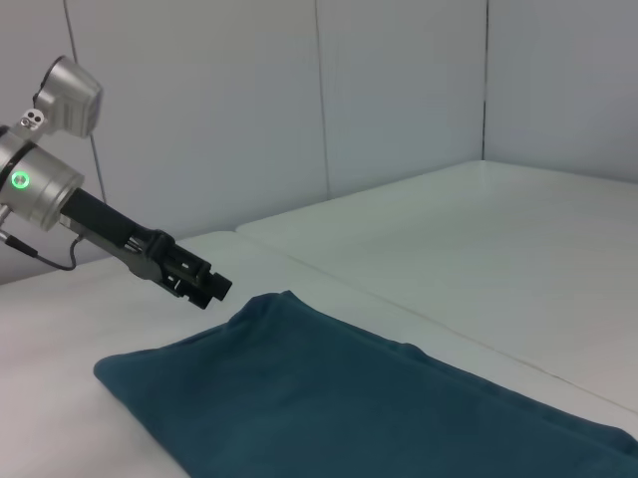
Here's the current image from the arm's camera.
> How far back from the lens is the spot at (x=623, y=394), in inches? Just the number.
19.3
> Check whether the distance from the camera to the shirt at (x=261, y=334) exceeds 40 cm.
Yes.
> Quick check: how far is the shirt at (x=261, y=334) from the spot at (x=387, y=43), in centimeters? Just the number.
67.8
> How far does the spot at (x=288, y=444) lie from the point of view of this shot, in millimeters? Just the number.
455
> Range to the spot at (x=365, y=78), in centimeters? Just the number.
108.4
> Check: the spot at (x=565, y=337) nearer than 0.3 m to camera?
No.
